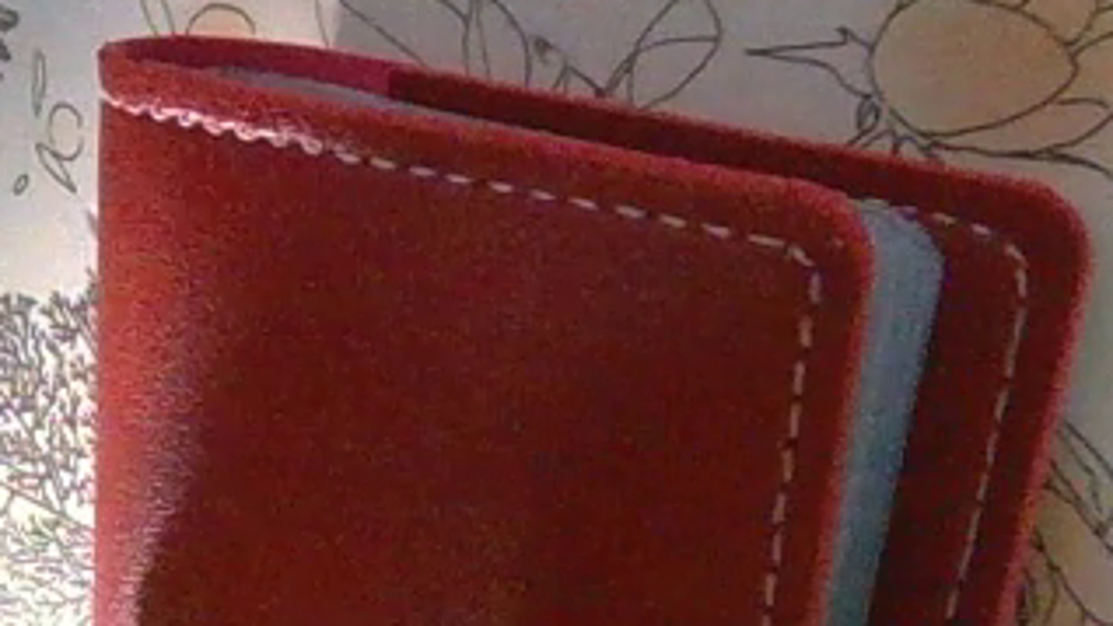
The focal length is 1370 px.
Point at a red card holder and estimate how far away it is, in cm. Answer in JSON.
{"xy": [477, 365], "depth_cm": 9.3}
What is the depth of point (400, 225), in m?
0.094
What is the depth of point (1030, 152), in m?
0.092
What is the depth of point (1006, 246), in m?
0.087
